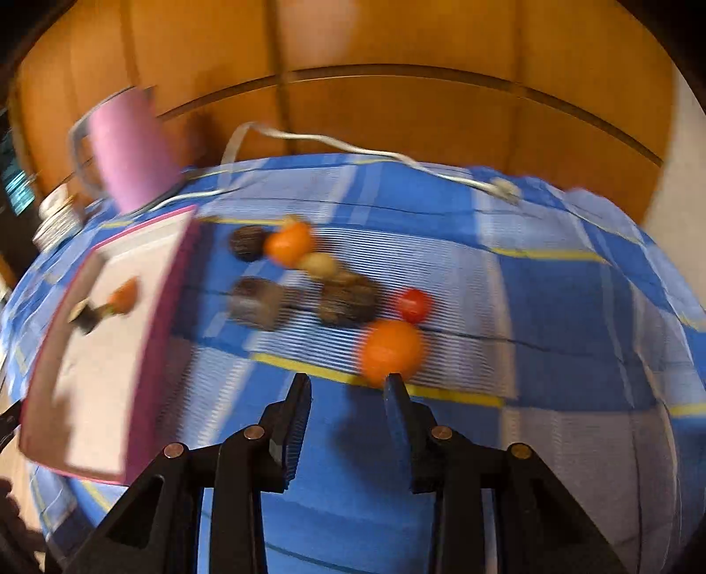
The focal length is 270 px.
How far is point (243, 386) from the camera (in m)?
0.161
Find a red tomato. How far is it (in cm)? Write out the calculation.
Location: (415, 303)
Opposite edges: (397, 297), (428, 313)
Apparent size = sqrt((428 - 397)^2 + (313 - 297)^2) = 35 px
True size ≈ 2.3 cm
Distance = focal length * true size / apparent size = 270 * 2.3 / 35 = 17.7 cm
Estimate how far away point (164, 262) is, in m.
0.252
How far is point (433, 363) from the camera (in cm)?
16.6
